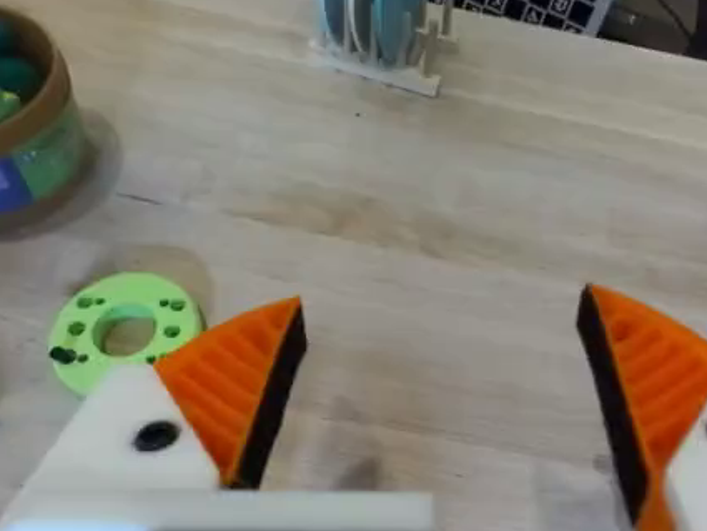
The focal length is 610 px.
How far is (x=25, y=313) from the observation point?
43.8 cm

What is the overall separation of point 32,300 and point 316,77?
30.3 centimetres

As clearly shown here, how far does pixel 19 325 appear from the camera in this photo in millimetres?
434

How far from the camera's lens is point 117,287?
42.8cm

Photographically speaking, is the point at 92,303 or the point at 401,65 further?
the point at 401,65

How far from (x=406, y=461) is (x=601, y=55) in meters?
0.474

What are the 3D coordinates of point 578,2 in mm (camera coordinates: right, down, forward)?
(550, -648, 1445)

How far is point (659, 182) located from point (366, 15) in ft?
0.984

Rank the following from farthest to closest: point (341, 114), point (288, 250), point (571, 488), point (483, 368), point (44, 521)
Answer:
point (341, 114) → point (288, 250) → point (483, 368) → point (571, 488) → point (44, 521)

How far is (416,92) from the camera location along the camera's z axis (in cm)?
57.3

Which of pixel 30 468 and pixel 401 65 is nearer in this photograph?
pixel 30 468

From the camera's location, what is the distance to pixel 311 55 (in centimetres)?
59.3

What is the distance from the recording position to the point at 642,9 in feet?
6.916

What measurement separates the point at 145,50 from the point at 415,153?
268 mm

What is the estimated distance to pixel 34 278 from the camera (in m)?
0.453

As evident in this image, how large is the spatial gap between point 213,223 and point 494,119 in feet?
0.890

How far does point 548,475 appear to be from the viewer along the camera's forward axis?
388 mm

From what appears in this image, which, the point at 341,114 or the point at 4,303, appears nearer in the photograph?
the point at 4,303

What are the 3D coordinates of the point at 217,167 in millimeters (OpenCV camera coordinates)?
(-110, -80, 514)

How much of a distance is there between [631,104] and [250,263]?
0.404 meters

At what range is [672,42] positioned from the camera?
204.0cm

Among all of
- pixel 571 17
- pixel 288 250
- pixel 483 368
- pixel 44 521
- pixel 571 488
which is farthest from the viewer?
pixel 571 17

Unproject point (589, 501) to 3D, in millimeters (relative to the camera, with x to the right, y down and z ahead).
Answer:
(153, 154, 379)
